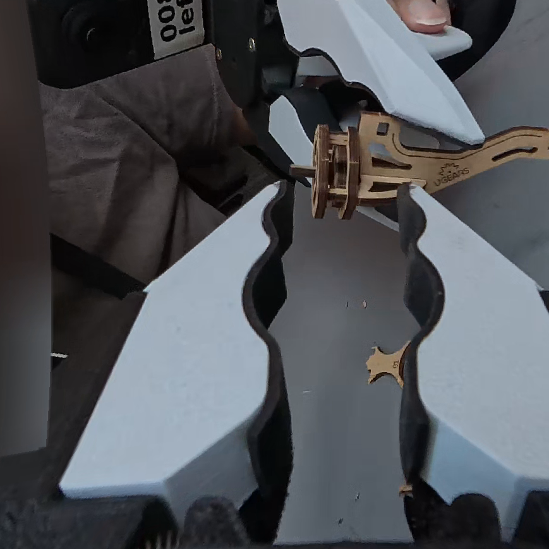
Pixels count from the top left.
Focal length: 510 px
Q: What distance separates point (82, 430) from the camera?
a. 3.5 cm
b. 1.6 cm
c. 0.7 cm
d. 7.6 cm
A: d
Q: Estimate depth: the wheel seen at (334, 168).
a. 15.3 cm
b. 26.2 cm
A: a
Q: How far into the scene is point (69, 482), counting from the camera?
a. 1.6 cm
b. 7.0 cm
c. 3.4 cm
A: b
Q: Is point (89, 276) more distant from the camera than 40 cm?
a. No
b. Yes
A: a
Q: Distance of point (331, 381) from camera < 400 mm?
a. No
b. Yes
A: b
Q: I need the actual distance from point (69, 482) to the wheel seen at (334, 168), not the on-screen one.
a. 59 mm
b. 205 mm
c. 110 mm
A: c
